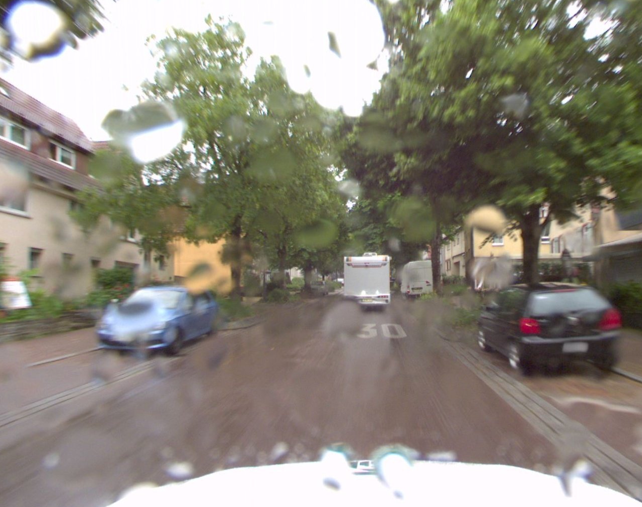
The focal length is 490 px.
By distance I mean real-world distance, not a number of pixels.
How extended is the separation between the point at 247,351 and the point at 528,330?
6.03 m

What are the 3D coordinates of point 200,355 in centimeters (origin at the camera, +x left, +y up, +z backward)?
(250, -214, -1055)

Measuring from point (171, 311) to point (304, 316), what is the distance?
954 cm

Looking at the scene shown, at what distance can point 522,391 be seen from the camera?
6.39m

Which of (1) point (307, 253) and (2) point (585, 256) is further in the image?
(1) point (307, 253)

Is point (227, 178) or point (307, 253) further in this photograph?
point (307, 253)

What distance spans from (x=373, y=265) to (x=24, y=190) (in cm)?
1430

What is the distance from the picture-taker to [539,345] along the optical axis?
7.14 metres

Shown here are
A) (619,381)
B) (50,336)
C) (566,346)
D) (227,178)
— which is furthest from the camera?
(227,178)

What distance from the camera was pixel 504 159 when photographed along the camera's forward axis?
9530mm

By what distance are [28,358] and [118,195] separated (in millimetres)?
9168

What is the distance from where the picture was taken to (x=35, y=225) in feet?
65.2

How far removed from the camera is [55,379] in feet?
26.6

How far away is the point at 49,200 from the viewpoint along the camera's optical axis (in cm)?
2078

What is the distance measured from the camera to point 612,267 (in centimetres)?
2108

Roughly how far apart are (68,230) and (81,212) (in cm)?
278

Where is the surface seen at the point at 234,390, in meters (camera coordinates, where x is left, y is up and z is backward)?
(1.16, -1.89, -6.83)

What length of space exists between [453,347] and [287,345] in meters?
3.81

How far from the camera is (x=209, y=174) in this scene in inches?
746

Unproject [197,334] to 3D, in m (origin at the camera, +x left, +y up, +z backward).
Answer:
(2.92, -1.94, -12.05)

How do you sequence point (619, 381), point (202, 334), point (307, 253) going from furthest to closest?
point (307, 253), point (202, 334), point (619, 381)

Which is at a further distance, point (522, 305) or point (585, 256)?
point (585, 256)

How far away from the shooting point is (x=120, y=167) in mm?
18003
